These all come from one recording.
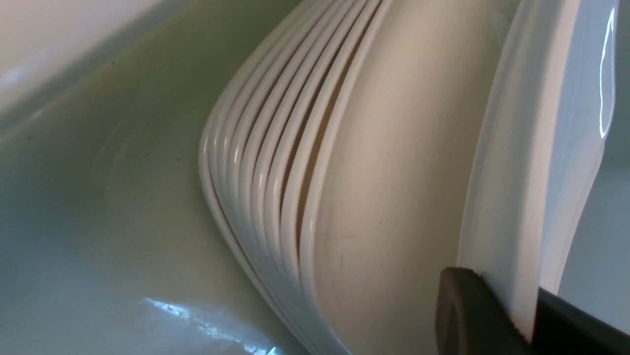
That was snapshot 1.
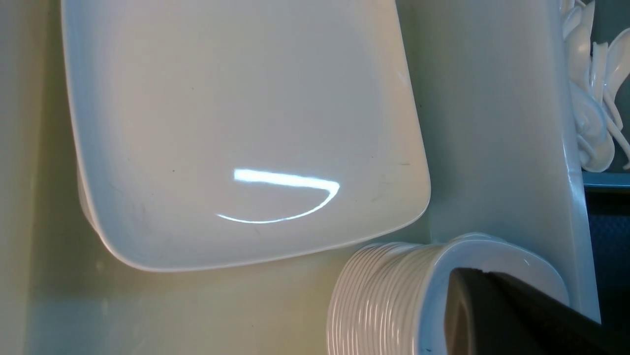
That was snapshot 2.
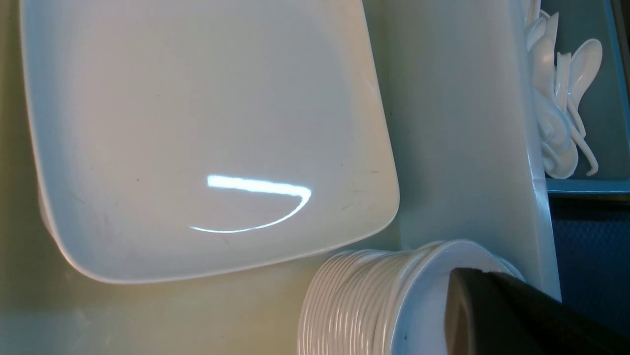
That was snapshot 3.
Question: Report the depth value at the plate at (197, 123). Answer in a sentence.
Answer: It's about 0.287m away.

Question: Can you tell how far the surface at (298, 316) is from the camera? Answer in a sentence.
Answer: The surface at (298, 316) sits about 0.373m away.

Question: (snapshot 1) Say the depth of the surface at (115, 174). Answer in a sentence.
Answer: I'd say 0.174m.

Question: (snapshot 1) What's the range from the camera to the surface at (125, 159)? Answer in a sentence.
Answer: The camera is 0.177m from the surface at (125, 159).

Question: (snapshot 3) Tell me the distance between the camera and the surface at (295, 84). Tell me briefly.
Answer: Close to 0.318m.

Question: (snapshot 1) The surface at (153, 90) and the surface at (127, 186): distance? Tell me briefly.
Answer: Around 0.040m.

